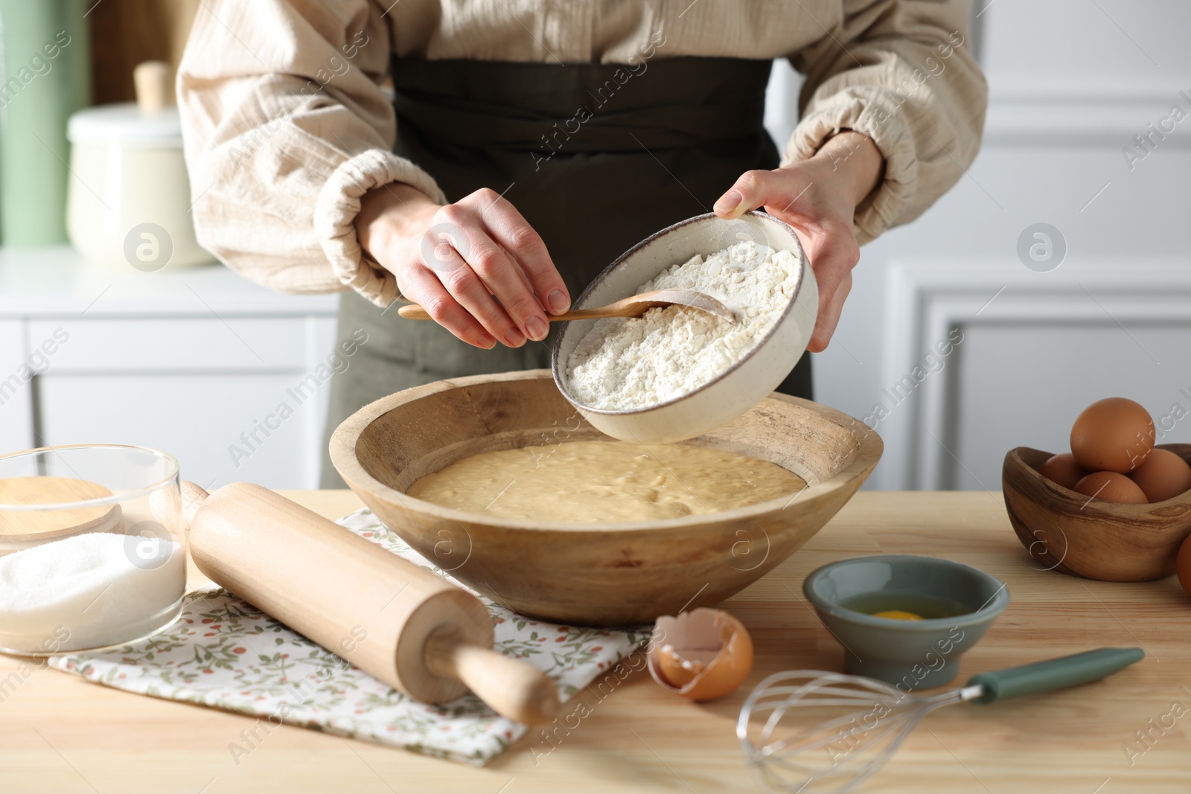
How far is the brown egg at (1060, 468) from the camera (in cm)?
97.4
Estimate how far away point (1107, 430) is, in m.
0.95
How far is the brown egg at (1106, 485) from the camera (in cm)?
92.2
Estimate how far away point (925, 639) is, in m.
0.76
